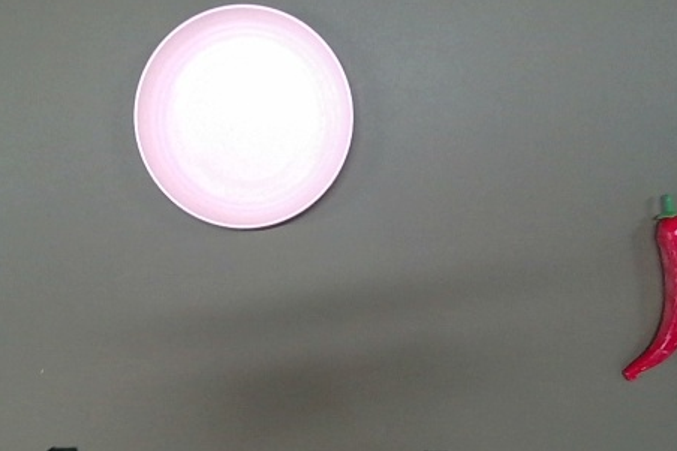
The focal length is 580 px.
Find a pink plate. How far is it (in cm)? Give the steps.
Pixel: (246, 119)
Endpoints: (222, 226), (265, 8)
Size in the image = √((265 - 222)² + (226 - 8)²) = 222 px
True size ≈ 20.0 cm
Depth = focal length × true size / size in the image = 580 × 20.0 / 222 = 52.3 cm
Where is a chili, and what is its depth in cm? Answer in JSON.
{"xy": [671, 295], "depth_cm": 52.9}
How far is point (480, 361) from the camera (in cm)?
55.8
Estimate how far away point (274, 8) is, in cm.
52.2
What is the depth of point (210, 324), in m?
0.566
